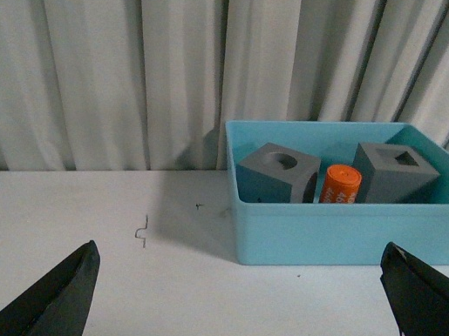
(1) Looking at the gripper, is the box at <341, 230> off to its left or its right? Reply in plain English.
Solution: The box at <341, 230> is positioned to the gripper's right.
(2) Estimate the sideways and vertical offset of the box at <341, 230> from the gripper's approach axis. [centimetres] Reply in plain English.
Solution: The sideways and vertical offset from the gripper's axis to the box at <341, 230> is 15.5 centimetres right and 19.1 centimetres down.
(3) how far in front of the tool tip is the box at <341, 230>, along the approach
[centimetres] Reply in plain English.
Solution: Along the tool axis, the box at <341, 230> sits beyond the tool tip by 24.0 centimetres.
